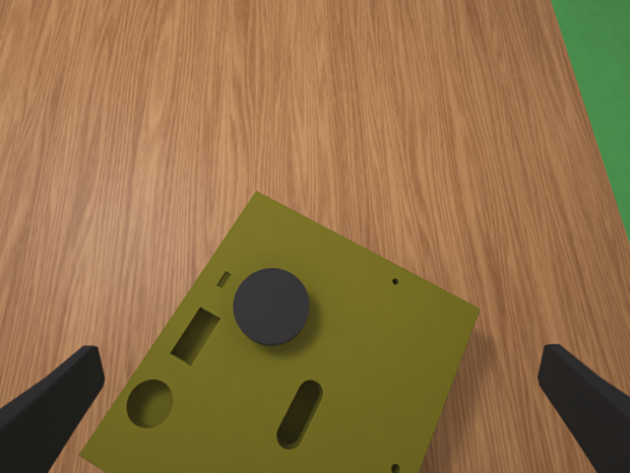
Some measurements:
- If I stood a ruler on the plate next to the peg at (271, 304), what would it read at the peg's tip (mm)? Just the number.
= 14
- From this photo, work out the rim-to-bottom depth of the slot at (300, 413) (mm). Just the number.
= 23
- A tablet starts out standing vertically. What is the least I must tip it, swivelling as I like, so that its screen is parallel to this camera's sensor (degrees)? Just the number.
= 69
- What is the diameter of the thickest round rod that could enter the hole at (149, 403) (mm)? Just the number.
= 26
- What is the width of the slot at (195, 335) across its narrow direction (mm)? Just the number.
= 15
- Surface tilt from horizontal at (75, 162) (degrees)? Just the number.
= 0
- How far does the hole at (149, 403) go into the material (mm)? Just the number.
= 14
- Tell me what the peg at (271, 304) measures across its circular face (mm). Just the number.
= 46
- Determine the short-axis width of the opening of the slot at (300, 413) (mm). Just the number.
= 15
